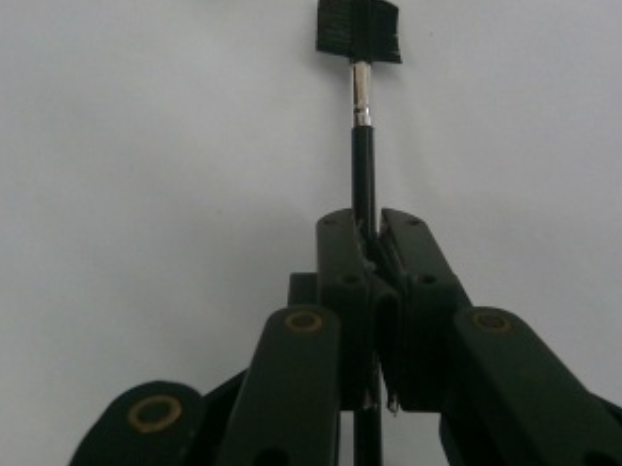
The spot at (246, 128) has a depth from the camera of 14.5 cm.
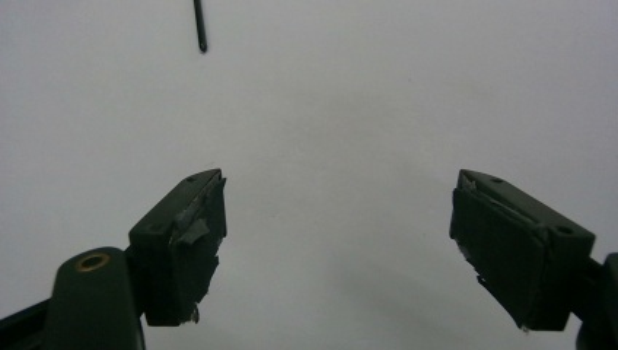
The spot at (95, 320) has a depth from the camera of 5.1 cm.
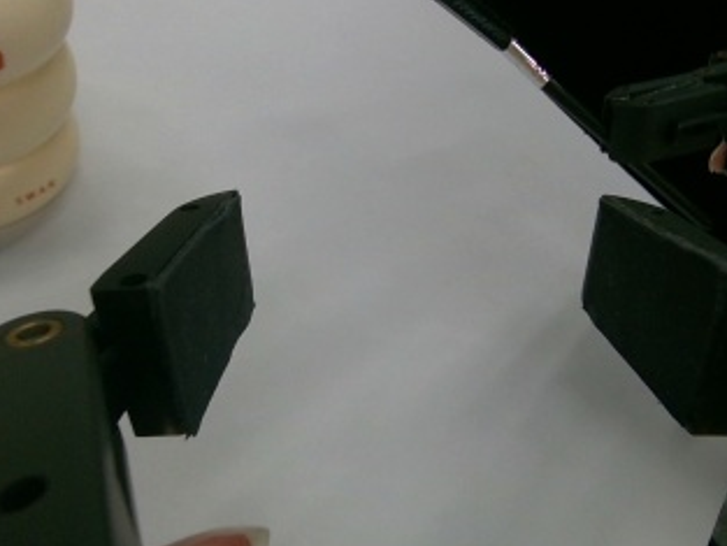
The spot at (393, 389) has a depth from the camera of 23.8 cm.
